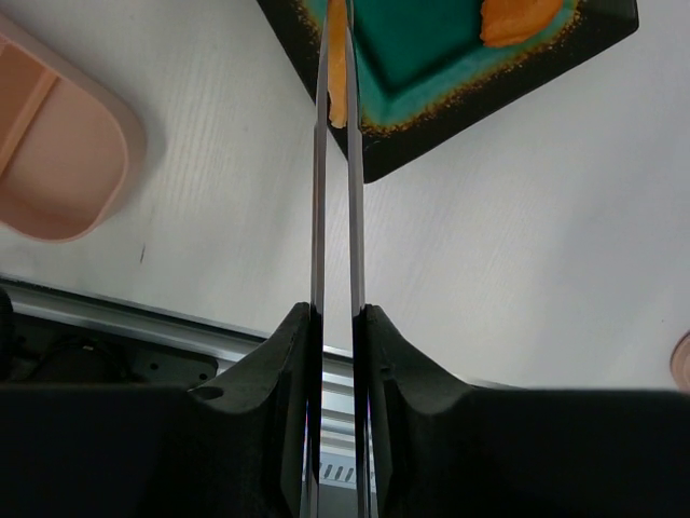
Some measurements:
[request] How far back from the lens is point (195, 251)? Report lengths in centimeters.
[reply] 32.2 cm.
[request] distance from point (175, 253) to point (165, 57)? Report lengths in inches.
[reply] 5.4 in.
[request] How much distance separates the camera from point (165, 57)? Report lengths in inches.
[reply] 10.7 in.
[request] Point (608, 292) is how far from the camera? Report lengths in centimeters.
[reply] 37.0 cm.
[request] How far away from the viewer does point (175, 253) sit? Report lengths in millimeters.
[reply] 320 mm.
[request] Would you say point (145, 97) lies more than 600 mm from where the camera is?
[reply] Nope.
